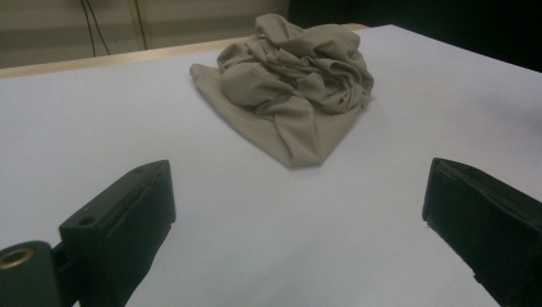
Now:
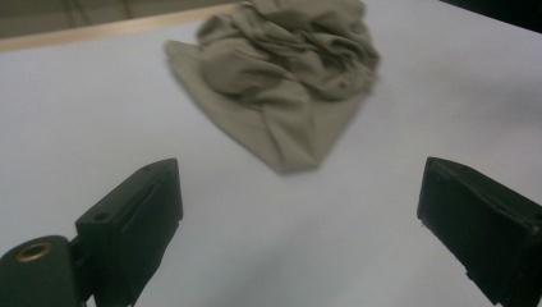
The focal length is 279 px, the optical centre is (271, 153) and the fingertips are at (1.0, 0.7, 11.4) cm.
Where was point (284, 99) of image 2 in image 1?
[292, 109]
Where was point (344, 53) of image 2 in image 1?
[342, 74]
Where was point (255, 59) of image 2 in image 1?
[267, 77]
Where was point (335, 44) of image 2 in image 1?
[335, 67]
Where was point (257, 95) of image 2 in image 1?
[269, 107]
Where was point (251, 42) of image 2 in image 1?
[264, 65]
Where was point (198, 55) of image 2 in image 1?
[219, 76]
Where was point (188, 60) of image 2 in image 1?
[210, 80]
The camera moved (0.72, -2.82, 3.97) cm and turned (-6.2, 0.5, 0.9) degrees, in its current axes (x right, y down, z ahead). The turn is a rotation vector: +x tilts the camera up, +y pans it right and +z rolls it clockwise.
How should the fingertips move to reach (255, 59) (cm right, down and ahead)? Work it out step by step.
Match in image 1: (267, 77)
Lens distortion: small
Corrected for the turn = (267, 77) rotated by (6.2, -0.5, -0.9) degrees = (263, 44)
Shift in y = 44 - 59 = -15 px
Pixels from centre = 44 - 153 = -109 px
Depth = (focal length × move down - pixels from centre × move ahead) / shift = (279 × (-2.82) - (-109) × 3.97) / (-15) = (-786.78 - (-432.73)) / (-15) = -354.05 / (-15) = 23.6 cm
Right of the camera = (x - centre x) × depth / focal length = (255 - 271) × 23.6 / 279 = -1.4 cm
Down from the camera = (y - centre y) × depth / focal length = (59 - 153) × 23.6 / 279 = -8.0 cm
Offset = (right, down, depth) - fingertips = (-1.4, -8.0, 23.6) - (1.0, 0.7, 11.4) = (-2.4, -8.7, 12.2) cm
If I closed now, would that point be between the fingertips? no
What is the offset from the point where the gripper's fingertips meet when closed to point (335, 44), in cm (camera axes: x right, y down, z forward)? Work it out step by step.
Match in image 1: (335, 67)
Lens distortion: small
Corrected for the turn = (335, 67) rotated by (6.2, -0.5, -0.9) degrees = (333, 32)
Shift in y = 32 - 44 = -12 px
Pixels from centre = 32 - 153 = -121 px
Depth = (focal length × move down - pixels from centre × move ahead) / shift = (279 × (-2.82) - (-121) × 3.97) / (-12) = (-786.78 - (-480.37)) / (-12) = -306.41 / (-12) = 25.5 cm
Right of the camera = (x - centre x) × depth / focal length = (335 - 271) × 25.5 / 279 = 5.8 cm
Down from the camera = (y - centre y) × depth / focal length = (44 - 153) × 25.5 / 279 = -10.0 cm
Offset = (right, down, depth) - fingertips = (5.8, -10.0, 25.5) - (1.0, 0.7, 11.4) = (4.8, -10.7, 14.1) cm
If I closed now, would that point be between the fingertips? no
